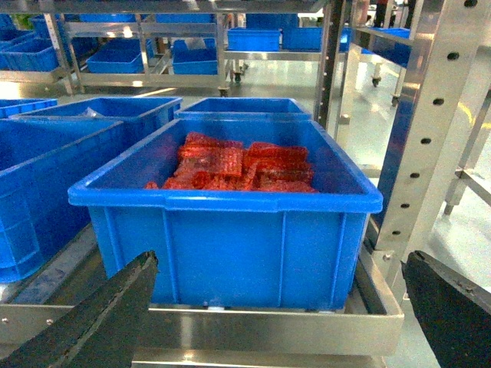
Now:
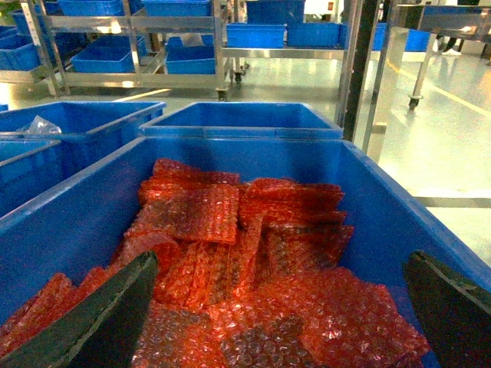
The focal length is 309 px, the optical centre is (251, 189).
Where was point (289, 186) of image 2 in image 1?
[274, 147]
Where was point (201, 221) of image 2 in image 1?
[220, 165]
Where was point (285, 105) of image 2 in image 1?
[277, 100]
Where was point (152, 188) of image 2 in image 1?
[186, 150]
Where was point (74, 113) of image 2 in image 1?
[110, 106]
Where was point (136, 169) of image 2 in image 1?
[176, 137]
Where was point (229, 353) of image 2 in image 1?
hidden
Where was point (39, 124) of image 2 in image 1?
[92, 113]
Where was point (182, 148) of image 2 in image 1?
[204, 126]
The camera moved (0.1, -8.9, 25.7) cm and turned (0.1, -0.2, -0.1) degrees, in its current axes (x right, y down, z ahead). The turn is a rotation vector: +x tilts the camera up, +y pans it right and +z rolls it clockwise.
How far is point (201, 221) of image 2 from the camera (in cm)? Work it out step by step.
Match in image 1: (220, 165)
Lens distortion: small
Corrected for the turn = (220, 165) rotated by (-0.1, 0.2, 0.1) degrees = (221, 165)
Parallax in y = 165 - 221 = -56 px
Pixels from centre = 165 - 189 = -24 px
Depth = (focal length * move down - pixels from centre * move ahead) / parallax = (309 * (-8.9) - (-24) * 25.7) / (-56) = (-2750.1 - (-616.8)) / (-56) = -2133.3 / (-56) = 38.1 cm
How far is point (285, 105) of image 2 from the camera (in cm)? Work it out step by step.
Match in image 1: (277, 100)
Lens distortion: small
Corrected for the turn = (277, 100) rotated by (-0.1, 0.2, 0.1) degrees = (278, 101)
Parallax in x = 278 - 285 = -7 px, too small to triangulate
Depth by eye ~ 93.1 cm
